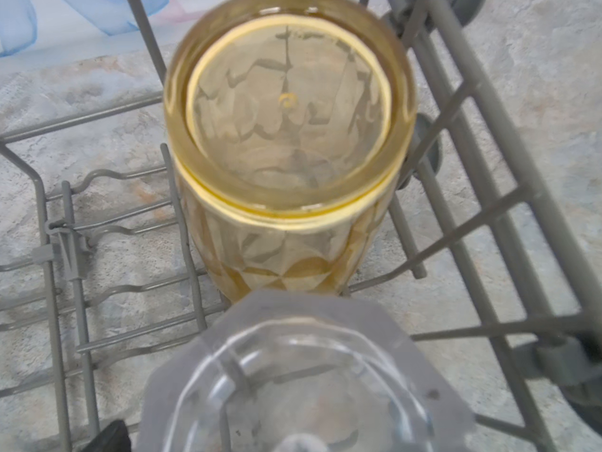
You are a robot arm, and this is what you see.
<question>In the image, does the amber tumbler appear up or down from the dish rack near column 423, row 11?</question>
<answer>down</answer>
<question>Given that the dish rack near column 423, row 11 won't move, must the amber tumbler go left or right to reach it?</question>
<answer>right</answer>
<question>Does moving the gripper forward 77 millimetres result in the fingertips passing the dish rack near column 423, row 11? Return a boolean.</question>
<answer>true</answer>
